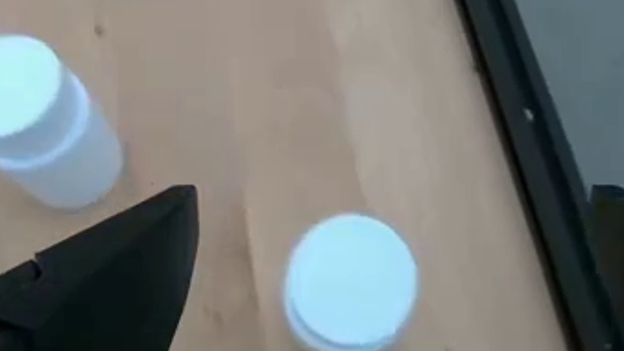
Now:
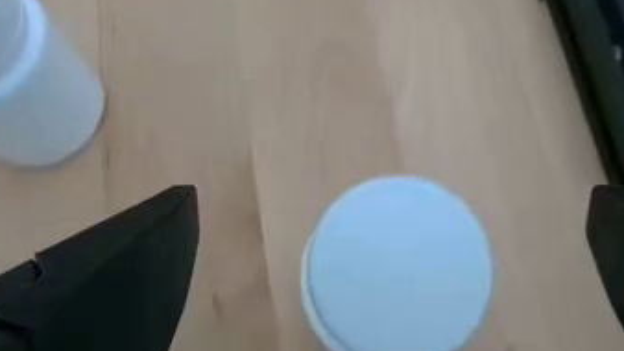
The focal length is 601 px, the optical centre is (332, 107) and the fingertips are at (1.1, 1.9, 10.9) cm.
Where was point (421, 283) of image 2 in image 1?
[369, 293]
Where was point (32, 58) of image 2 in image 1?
[80, 128]
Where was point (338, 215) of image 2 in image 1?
[309, 243]
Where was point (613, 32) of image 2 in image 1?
[525, 98]
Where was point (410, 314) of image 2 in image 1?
[361, 314]
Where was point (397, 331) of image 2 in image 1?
[352, 326]
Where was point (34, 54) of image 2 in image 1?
[81, 125]
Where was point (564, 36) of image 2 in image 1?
[491, 101]
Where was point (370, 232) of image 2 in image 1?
[332, 254]
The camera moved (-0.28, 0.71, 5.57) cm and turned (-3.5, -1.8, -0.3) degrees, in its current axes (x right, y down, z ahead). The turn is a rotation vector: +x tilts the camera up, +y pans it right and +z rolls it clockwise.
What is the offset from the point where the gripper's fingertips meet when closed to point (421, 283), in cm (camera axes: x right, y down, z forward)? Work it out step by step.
Match in image 1: (369, 293)
Lens distortion: small
Corrected for the turn = (369, 293) rotated by (3.5, 1.8, 0.3) degrees = (386, 254)
Parallax in x = 386 − 421 = -35 px
Pixels from centre = 386 − 332 = 54 px
Depth = (focal length × move right − pixels from centre × move ahead) ÷ parallax = (601 × (-0.28) − 54 × 5.57) ÷ (-35) = (-168.28 − 300.78) ÷ (-35) = -469.06 ÷ (-35) = 13.4 cm
Right of the camera = (x − centre x) × depth ÷ focal length = (421 − 332) × 13.4 ÷ 601 = 2.0 cm
Down from the camera = (y − centre y) × depth ÷ focal length = (283 − 107) × 13.4 ÷ 601 = 3.9 cm
Offset = (right, down, depth) − fingertips = (2.0, 3.9, 13.4) − (1.1, 1.9, 10.9) = (0.9, 2.0, 2.5) cm
Between the fingers? no
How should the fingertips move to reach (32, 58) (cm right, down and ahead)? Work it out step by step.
Match in image 1: (80, 128)
Lens distortion: small
Corrected for the turn = (80, 128) rotated by (3.5, 1.8, 0.3) degrees = (102, 90)
Parallax in x = 102 − 32 = 70 px
Pixels from centre = 102 − 332 = -230 px
Depth = (focal length × move right − pixels from centre × move ahead) ÷ parallax = (601 × (-0.28) − (-230) × 5.57) ÷ 70 = (-168.28 − (-1281.1)) ÷ 70 = 1112.82 ÷ 70 = 15.9 cm
Right of the camera = (x − centre x) × depth ÷ focal length = (32 − 332) × 15.9 ÷ 601 = -7.9 cm
Down from the camera = (y − centre y) × depth ÷ focal length = (58 − 107) × 15.9 ÷ 601 = -1.3 cm
Offset = (right, down, depth) − fingertips = (-7.9, -1.3, 15.9) − (1.1, 1.9, 10.9) = (-9.0, -3.2, 5.0) cm
Between the fingers? no
